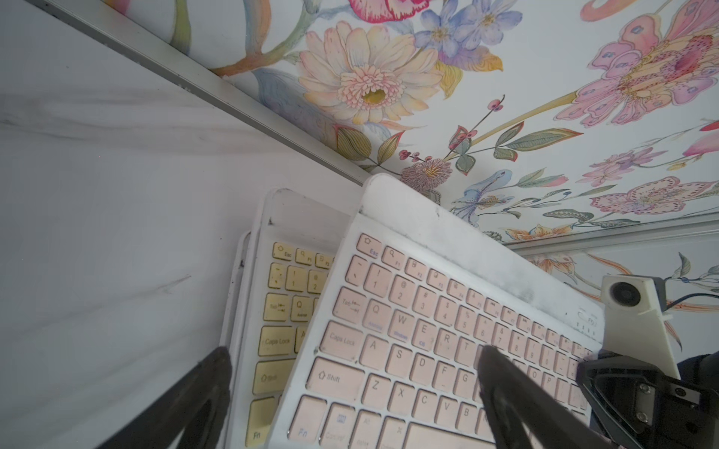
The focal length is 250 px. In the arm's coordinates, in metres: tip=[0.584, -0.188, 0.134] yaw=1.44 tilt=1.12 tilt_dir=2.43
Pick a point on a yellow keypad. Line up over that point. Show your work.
Yellow keypad: at (284, 311)
Where the gripper would land: (309, 355)
Gap right in the picture ≈ 0.011 m, after correcting for the viewing angle (in raw pixels, the point is left of the landing spot)
Gap up in the picture ≈ 0.020 m
Picture right, in the arm's axes = (cos(yaw), sin(yaw)) = (cos(1.44), sin(1.44)) = (0.130, 0.991)
Picture up, in the arm's axes = (-sin(yaw), cos(yaw)) = (-0.991, 0.130)
Move = gap right × picture right + gap up × picture up = 0.011 × (0.130, 0.991) + 0.020 × (-0.991, 0.130) = (-0.018, 0.014) m
New position = tip + move = (0.584, -0.188) + (-0.018, 0.014) = (0.566, -0.174) m
Distance to move = √((-0.018)² + 0.014²) = 0.023 m
Lined up before moving (within 0.02 m)? 0.023 ≥ 0.02, so no
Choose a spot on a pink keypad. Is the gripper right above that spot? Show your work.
Pink keypad: at (428, 330)
Where the gripper would land: (309, 355)
Gap right in the picture ≈ 0.060 m
Gap up in the picture ≈ 0.009 m
Picture right, in the arm's axes = (cos(yaw), sin(yaw)) = (cos(1.44), sin(1.44)) = (0.130, 0.991)
Picture up, in the arm's axes = (-sin(yaw), cos(yaw)) = (-0.991, 0.130)
Move = gap right × picture right + gap up × picture up = 0.060 × (0.130, 0.991) + 0.009 × (-0.991, 0.130) = (-0.001, 0.061) m
New position = tip + move = (0.584, -0.188) + (-0.001, 0.061) = (0.583, -0.127) m
Distance to move = √((-0.001)² + 0.061²) = 0.061 m
Lined up (within 0.02 m)? 0.061 ≥ 0.02, so no
